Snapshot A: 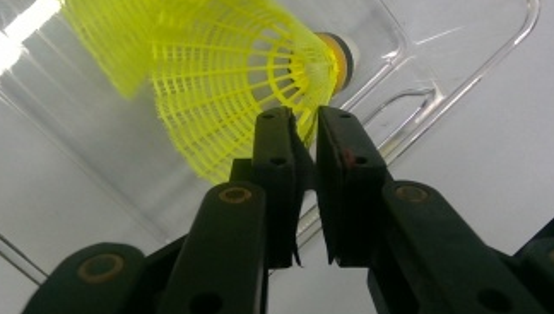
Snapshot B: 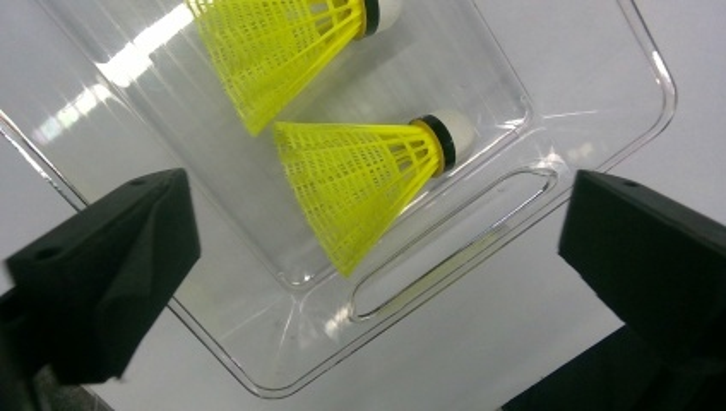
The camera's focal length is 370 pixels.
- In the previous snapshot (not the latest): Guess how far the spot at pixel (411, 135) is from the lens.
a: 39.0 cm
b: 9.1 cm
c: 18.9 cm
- c: 18.9 cm
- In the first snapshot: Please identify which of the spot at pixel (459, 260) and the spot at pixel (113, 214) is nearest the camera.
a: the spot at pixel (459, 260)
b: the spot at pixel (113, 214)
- a: the spot at pixel (459, 260)
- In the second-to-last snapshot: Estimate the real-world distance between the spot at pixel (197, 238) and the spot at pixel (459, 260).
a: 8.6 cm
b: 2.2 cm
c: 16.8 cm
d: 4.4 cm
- d: 4.4 cm
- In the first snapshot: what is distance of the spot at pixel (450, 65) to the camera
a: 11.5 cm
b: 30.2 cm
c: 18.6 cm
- c: 18.6 cm
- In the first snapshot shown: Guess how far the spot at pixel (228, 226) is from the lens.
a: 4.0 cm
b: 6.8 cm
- b: 6.8 cm
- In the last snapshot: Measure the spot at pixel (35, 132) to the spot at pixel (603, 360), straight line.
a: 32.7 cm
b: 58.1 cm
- a: 32.7 cm
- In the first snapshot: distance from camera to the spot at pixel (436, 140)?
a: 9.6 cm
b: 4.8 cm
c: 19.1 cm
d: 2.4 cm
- c: 19.1 cm
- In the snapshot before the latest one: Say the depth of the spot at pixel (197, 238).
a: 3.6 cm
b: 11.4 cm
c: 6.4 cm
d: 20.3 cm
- c: 6.4 cm
